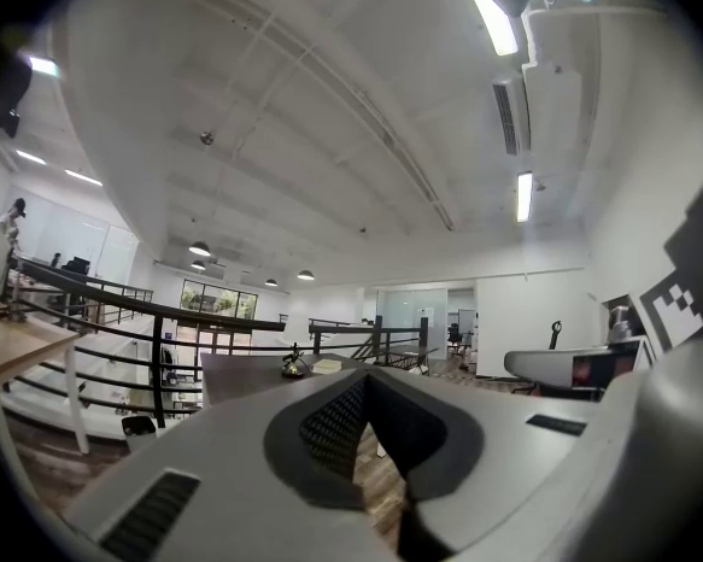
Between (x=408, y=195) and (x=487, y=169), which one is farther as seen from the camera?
(x=408, y=195)

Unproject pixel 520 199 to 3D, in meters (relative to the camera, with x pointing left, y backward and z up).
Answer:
(-2.468, -1.921, 1.214)

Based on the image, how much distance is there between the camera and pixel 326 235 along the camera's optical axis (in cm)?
526.5

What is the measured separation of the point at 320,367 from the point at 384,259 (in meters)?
4.206

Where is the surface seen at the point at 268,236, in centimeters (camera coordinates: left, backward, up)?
(254.1, -522.3, 134.0)

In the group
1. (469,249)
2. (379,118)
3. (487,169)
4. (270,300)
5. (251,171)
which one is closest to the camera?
(379,118)

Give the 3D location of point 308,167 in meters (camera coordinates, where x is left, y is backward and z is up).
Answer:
(0.756, -2.779, 1.945)

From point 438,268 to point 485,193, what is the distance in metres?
1.955

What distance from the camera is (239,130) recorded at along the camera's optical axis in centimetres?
199.2

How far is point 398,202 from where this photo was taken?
137.51 inches

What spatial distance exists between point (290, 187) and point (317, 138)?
1356mm

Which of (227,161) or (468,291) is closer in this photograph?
(227,161)

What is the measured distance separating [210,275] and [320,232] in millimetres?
4124

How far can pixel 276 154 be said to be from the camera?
2511 mm

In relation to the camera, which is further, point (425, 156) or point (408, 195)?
point (408, 195)

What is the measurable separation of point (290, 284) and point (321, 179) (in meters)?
4.285

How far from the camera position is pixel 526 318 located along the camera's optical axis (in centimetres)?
270.9

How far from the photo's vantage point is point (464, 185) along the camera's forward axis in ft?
8.516

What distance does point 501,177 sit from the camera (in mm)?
2189

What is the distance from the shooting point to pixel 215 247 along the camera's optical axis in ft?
17.896

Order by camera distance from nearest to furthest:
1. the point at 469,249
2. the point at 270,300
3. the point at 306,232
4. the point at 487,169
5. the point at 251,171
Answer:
the point at 487,169 < the point at 251,171 < the point at 469,249 < the point at 306,232 < the point at 270,300

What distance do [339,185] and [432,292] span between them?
4088 mm

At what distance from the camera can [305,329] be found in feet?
3.402
